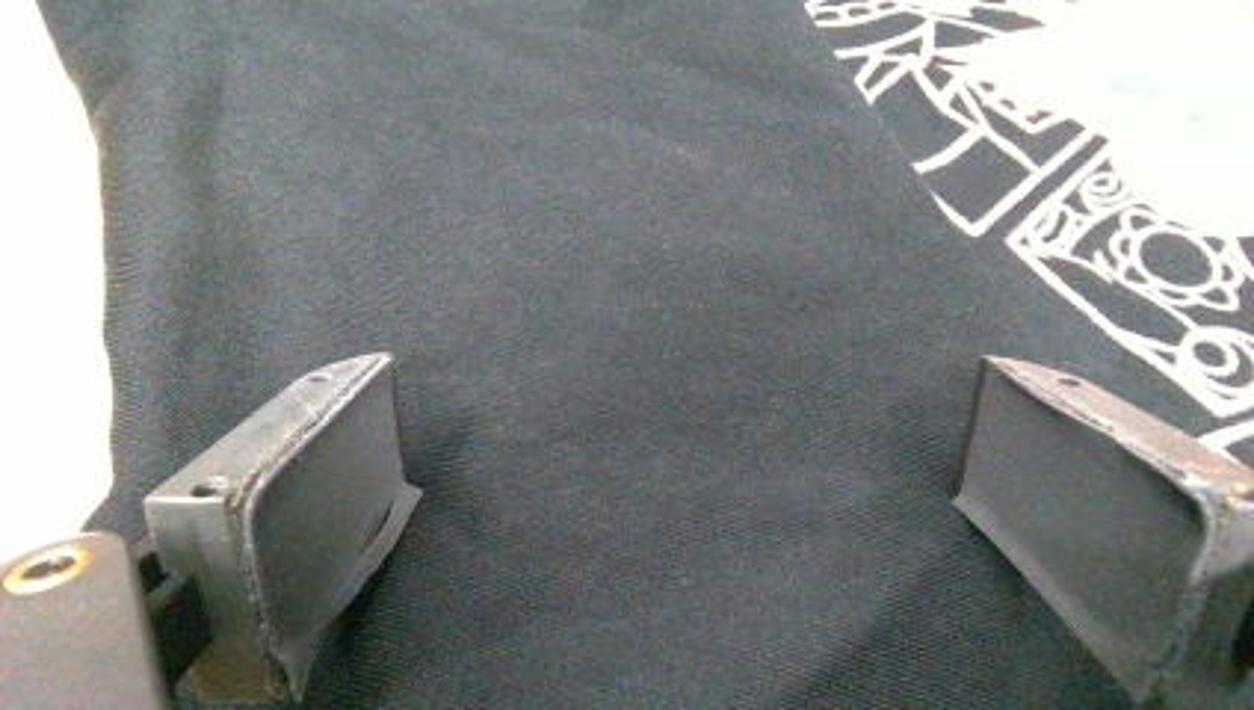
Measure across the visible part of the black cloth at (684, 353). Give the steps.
Physical size ≈ 16.7 cm
Edge pixels: (110, 353), (1125, 353)
Size in pixels = 1125 - 110 = 1015 px
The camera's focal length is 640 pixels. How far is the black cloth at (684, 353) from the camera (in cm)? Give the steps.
Depth = focal length × physical size / size in pixels = 640 × 16.7 / 1015 = 10.5 cm
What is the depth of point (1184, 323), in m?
0.11
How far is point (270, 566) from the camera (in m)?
0.06
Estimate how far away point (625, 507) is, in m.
0.09
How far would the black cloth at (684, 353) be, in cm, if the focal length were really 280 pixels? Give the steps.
Depth = focal length × physical size / size in pixels = 280 × 16.7 / 1015 = 4.6 cm
